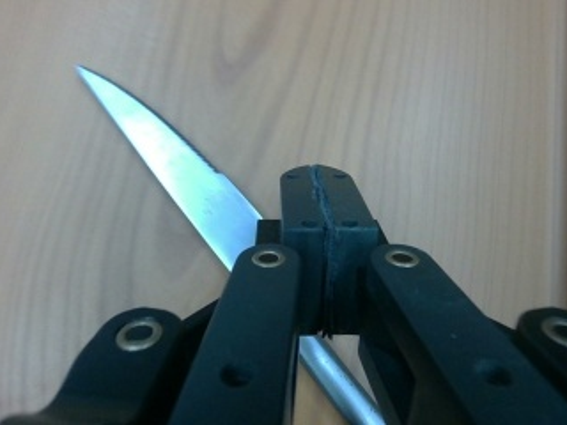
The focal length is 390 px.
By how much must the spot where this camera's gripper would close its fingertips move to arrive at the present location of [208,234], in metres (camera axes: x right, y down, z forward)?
(-0.038, 0.006, 0.032)

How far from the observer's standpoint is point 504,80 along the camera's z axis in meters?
0.160

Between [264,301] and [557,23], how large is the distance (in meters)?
0.186

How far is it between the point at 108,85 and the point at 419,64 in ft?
0.424

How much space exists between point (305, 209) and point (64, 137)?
11.7 centimetres

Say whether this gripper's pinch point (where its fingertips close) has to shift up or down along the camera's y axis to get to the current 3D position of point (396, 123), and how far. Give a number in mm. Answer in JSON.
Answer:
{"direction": "up", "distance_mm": 39}

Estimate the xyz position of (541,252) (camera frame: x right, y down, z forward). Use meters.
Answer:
(0.099, 0.015, 0.146)

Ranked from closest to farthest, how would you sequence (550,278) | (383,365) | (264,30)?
1. (383,365)
2. (550,278)
3. (264,30)

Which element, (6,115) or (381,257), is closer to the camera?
(381,257)

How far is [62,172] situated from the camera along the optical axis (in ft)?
0.491

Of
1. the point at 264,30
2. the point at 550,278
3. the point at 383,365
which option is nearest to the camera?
the point at 383,365

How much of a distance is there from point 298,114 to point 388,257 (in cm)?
9.7

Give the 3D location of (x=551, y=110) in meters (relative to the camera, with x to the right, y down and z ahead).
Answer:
(0.111, -0.042, 0.157)

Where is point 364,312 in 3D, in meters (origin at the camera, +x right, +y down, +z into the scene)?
(0.017, 0.021, 0.080)

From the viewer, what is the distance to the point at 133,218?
5.76 inches

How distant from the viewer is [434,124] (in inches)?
6.17

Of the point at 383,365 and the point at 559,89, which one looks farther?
the point at 559,89

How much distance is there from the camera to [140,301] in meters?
0.140

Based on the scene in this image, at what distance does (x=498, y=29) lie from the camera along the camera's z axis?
0.543 feet

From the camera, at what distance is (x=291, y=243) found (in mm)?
80

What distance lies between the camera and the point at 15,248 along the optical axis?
14.3 cm

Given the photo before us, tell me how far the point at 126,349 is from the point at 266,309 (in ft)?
0.070

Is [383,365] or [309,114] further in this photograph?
[309,114]

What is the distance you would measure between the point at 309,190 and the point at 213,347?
0.163 feet

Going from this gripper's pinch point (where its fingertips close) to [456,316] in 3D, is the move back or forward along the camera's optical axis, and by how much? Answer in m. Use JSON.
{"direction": "back", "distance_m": 0.053}

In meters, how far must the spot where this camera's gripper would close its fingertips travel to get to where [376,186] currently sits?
0.049

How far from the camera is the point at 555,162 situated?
15.2cm
